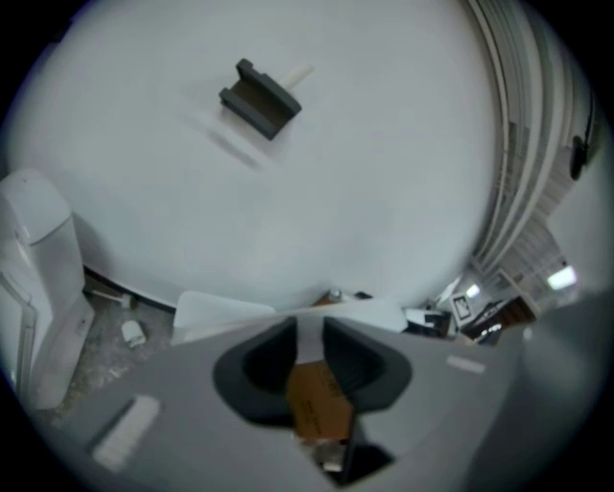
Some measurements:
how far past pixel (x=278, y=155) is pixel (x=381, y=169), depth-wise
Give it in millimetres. 111
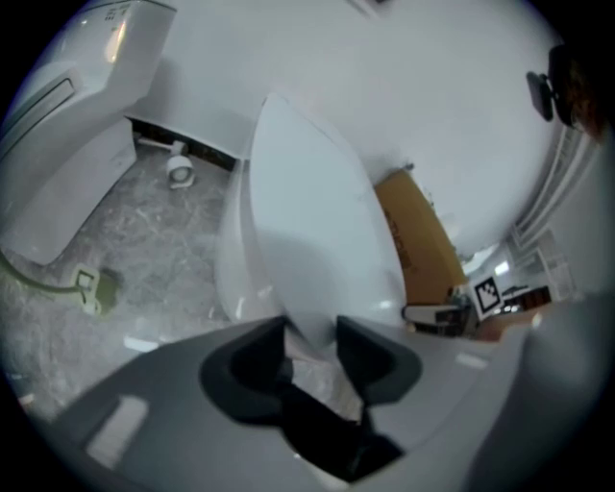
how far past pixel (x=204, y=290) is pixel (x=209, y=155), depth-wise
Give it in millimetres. 162
